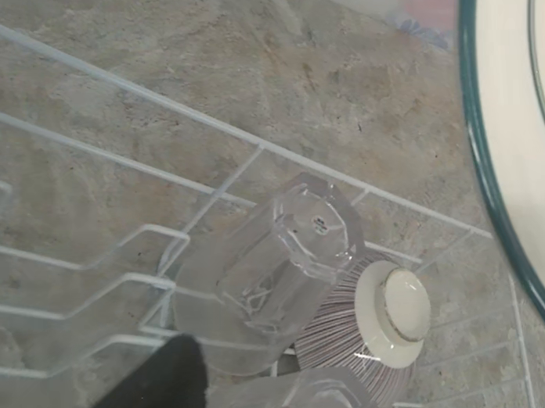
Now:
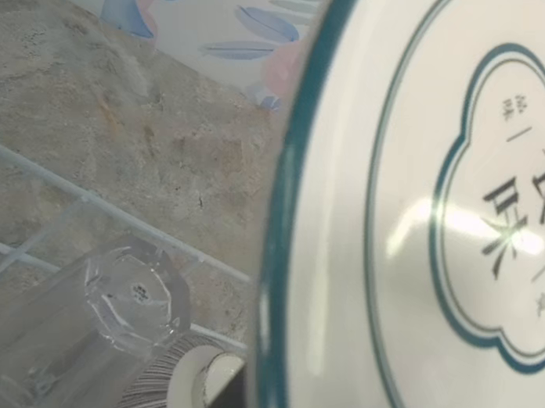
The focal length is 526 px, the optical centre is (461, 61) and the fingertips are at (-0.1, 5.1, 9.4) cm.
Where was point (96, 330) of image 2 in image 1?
[289, 259]
